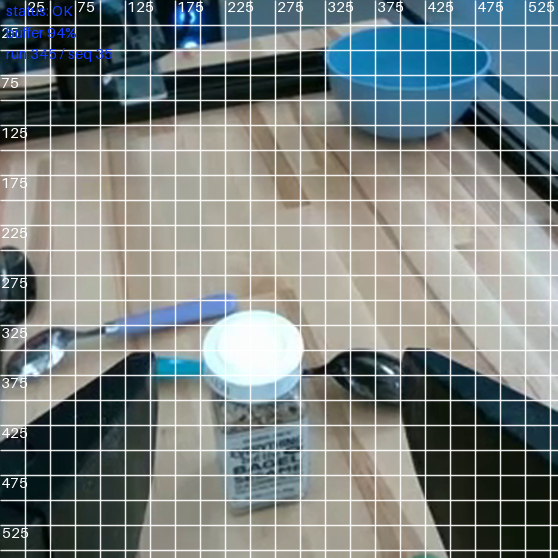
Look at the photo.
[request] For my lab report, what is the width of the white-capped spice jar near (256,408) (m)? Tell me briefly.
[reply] Best guess: 0.040 m.
